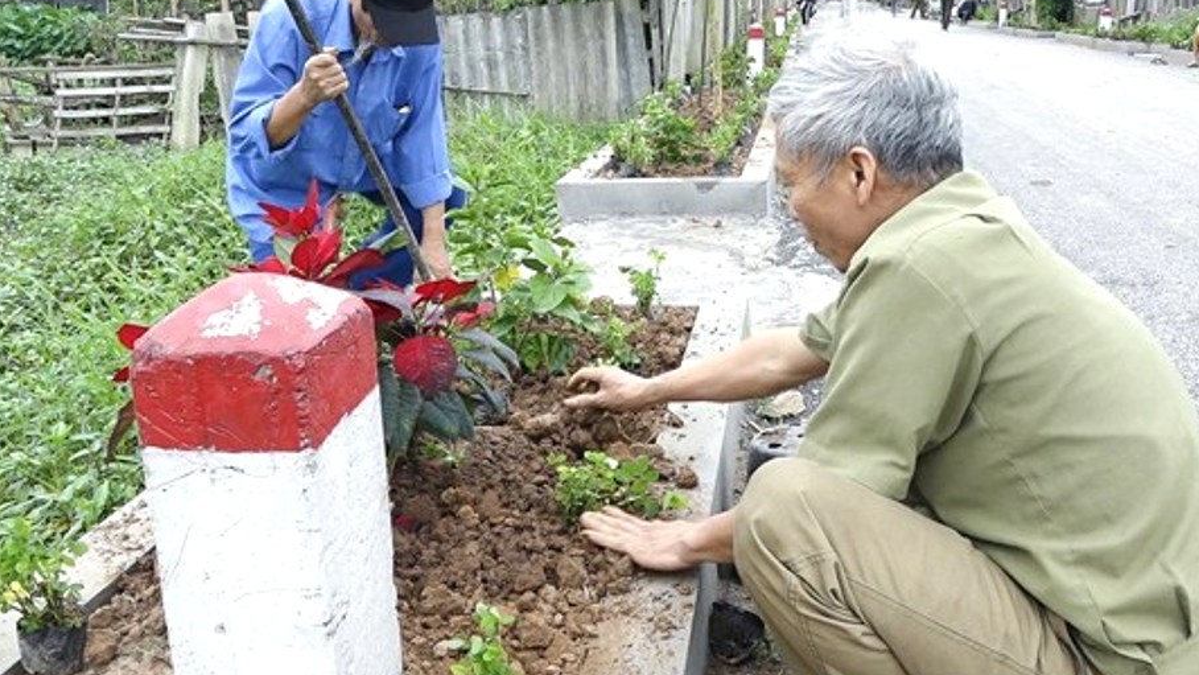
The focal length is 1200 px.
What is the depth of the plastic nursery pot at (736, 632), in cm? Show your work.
Endpoints: (731, 603), (732, 664)
Actual size: about 13.5 cm
Size in pixels = sqrt((732 - 731)^2 + (664 - 603)^2) = 61 px
Distance from the camera = focal length * actual size / size in pixels = 1200 * 13.5 / 61 = 265.6 cm
